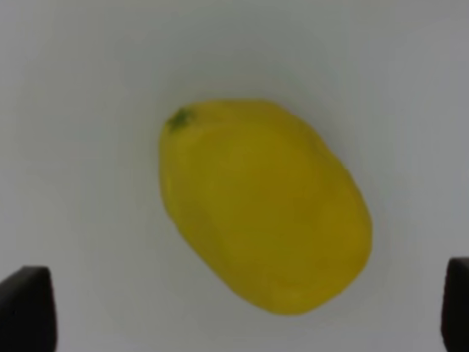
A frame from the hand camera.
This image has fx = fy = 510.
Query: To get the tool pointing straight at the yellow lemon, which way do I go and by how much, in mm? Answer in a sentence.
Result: You'd go 4 millimetres right and 1 millimetre up.
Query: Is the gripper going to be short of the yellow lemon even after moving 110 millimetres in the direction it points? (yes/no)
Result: no
